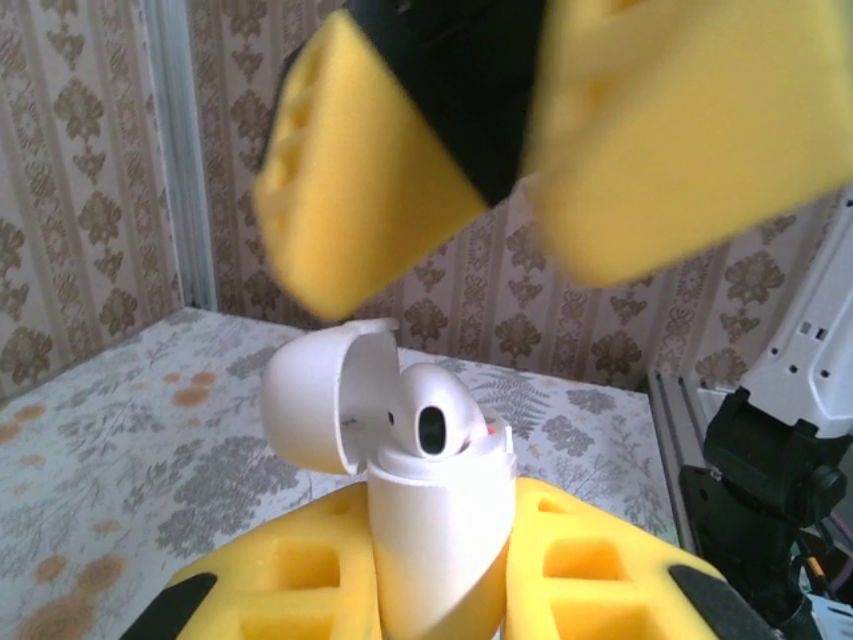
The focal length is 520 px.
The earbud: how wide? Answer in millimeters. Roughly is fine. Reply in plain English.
My estimate is 11 millimetres.
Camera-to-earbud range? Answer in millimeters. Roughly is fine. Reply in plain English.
The depth is 66 millimetres.
